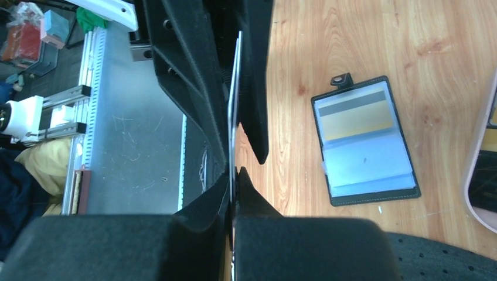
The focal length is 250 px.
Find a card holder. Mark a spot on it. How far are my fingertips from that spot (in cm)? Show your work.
Where the fingertips would meet: at (236, 172), depth ~ 14.9 cm
Card holder: at (370, 174), depth ~ 30.6 cm
Ahead = object depth - fingertip depth = 30.6 - 14.9 = 15.7 cm
Right of the fingertips ~ 15.7 cm
Down from the fingertips ~ 2.3 cm
Total distance = sqrt(ahead**2 + right**2 + down**2) = sqrt(15.7**2 + 15.7**2 + 2.3**2) = 22.3 cm
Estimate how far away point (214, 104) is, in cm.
11.4
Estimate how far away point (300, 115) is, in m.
0.39
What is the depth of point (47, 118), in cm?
82.9
